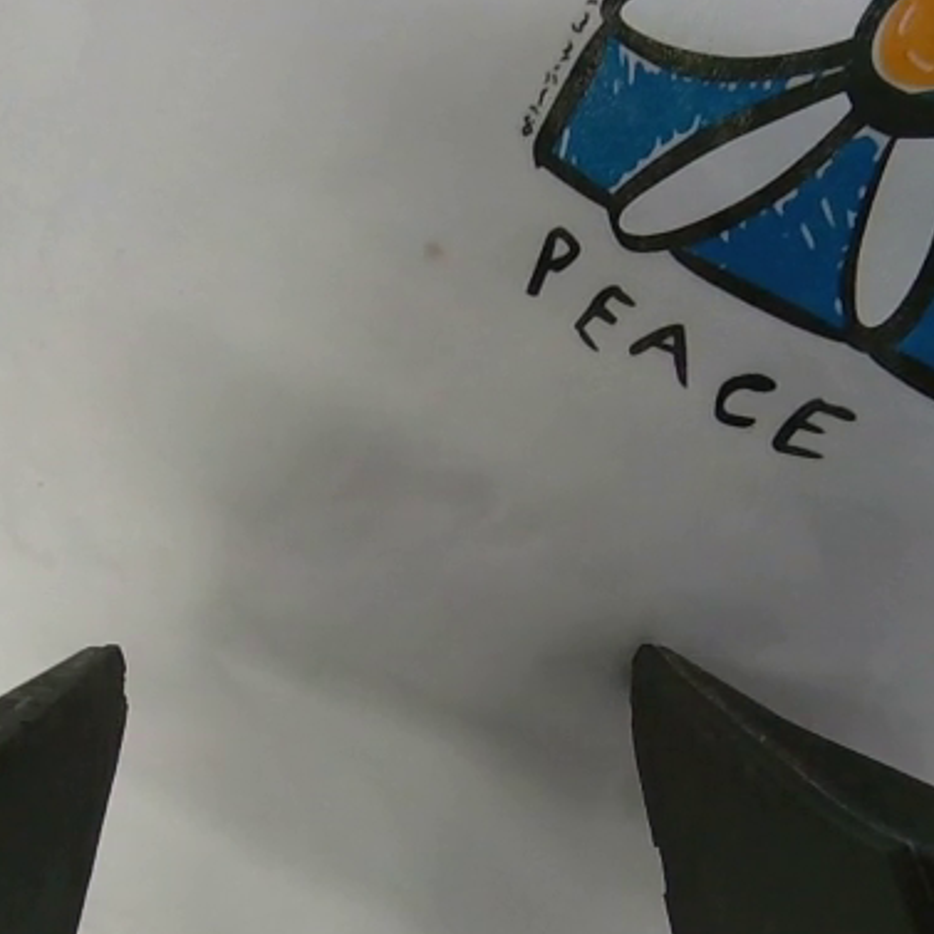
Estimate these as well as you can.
In the left-right direction, how far is the printed daisy square from the fingers?
A. left by 6.4 cm B. right by 6.4 cm

B

How much does the wrist need to advance for the fingertips to be even with the printed daisy square?
A. 3.4 cm B. 1.9 cm C. 10.2 cm D. 5.9 cm

A

How far should you strafe to line up with the cloth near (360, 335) (centimeters)?

left by 0.3 cm

